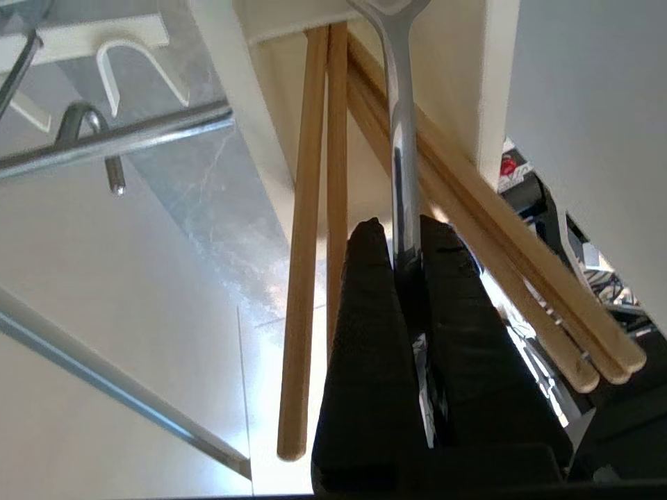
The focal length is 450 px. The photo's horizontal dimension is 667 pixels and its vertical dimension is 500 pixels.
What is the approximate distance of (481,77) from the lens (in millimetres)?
135

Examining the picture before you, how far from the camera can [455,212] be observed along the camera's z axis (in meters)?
0.148

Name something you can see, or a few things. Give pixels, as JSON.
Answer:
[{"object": "slim silver metal fork", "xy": [401, 132]}]

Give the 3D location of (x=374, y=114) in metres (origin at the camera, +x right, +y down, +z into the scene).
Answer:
(0.016, -0.050, 0.167)

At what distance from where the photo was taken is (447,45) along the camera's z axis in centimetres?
14.5

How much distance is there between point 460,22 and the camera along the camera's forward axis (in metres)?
0.134

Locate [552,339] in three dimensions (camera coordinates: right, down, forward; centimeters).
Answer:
(6.3, 2.6, 12.4)

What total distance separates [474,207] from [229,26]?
87 mm

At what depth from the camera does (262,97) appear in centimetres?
12.4

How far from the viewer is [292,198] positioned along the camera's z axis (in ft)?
0.490

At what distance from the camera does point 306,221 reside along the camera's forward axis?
0.143m

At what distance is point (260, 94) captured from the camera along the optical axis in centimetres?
12.3
